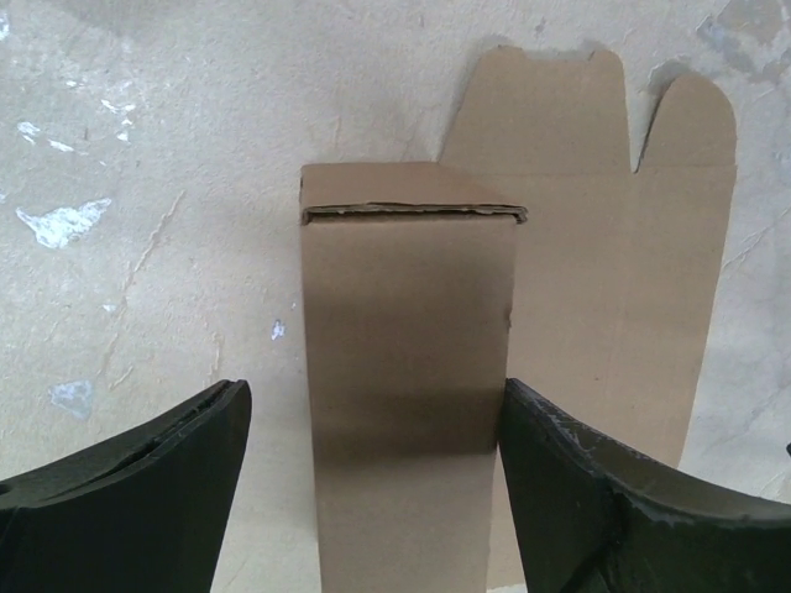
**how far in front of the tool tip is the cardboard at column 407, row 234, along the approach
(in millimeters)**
Approximately 8 mm.

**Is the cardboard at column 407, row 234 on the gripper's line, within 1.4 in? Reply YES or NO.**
NO

